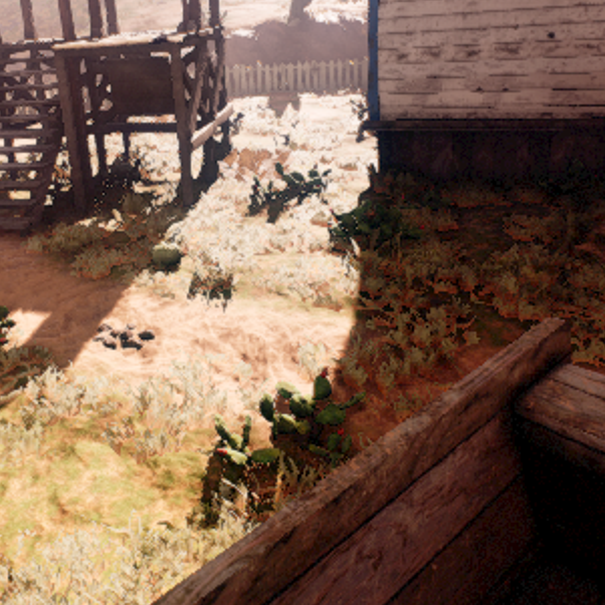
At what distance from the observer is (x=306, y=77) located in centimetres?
1961

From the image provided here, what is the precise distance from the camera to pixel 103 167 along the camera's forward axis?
1044 centimetres

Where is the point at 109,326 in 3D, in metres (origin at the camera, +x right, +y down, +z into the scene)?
(-1.81, 0.21, 5.88)

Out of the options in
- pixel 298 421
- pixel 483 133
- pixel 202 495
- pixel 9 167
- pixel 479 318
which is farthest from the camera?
pixel 483 133

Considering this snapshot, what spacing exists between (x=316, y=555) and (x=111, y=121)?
403 inches

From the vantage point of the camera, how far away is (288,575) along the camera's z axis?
5.21 ft

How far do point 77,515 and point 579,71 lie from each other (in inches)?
320

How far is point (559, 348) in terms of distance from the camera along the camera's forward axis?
2.43m

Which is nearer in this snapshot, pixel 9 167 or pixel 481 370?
pixel 481 370

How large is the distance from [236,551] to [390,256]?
578 cm

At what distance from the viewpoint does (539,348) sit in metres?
2.31

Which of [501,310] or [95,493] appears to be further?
[501,310]

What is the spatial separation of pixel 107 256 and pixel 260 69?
45.8ft

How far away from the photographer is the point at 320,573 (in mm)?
1674

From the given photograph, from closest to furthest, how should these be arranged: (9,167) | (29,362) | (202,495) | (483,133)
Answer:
1. (202,495)
2. (29,362)
3. (9,167)
4. (483,133)

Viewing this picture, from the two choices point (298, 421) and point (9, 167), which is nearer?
point (298, 421)

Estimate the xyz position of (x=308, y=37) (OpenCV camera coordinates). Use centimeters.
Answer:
(20, -936, 2167)

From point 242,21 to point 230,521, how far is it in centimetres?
2344

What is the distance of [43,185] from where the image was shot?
8467 millimetres

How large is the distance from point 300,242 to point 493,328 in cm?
259

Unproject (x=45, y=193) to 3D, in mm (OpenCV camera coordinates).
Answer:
(-3666, -1542, 8614)

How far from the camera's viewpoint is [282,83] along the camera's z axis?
1966 cm

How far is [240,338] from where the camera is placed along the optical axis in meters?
5.69
